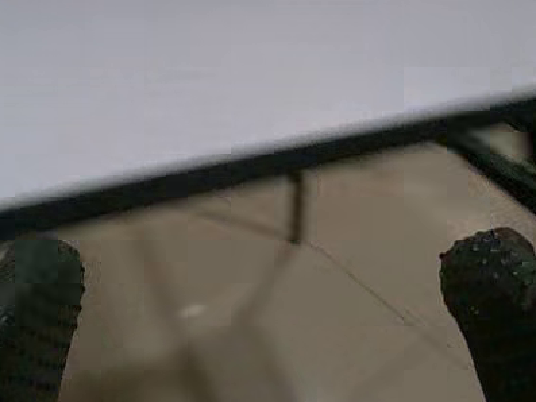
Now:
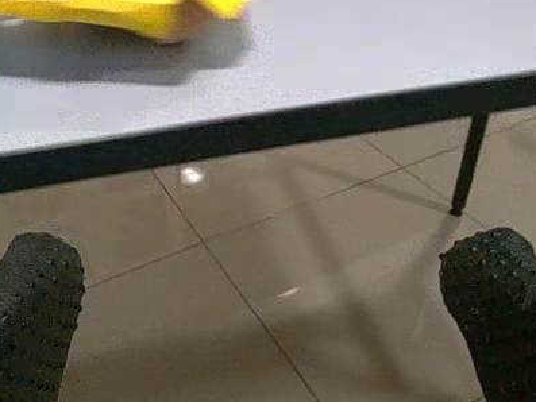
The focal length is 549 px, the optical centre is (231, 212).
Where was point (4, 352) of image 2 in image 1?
on the gripper
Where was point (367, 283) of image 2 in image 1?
[200, 321]
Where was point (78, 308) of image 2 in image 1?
on the gripper
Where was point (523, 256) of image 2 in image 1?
on the gripper
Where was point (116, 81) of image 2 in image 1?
out of view
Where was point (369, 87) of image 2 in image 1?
out of view
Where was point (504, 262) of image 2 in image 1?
on the gripper
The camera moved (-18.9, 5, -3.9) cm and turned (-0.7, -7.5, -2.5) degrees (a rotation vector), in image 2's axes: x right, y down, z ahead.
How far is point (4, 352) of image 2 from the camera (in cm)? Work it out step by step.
Same point in image 1: it moves with the camera, so can't triangulate
Depth by eye ~ 6.8 cm
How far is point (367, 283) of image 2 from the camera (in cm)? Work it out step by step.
Same point in image 1: (200, 321)
Lens distortion: small
With the camera's turn undone = (200, 321) rotated by (0.7, 7.5, 2.5) degrees = (267, 314)
Shift in x = 267 - 367 = -100 px
Pixels from centre = 267 - 231 = 36 px
Depth = (focal length * move right - pixels from centre * move ahead) / shift = (549 * (-18.9) - 36 * (-3.9)) / (-100) = (-10376.1 - (-140.4)) / (-100) = -10235.7 / (-100) = 102.4 cm
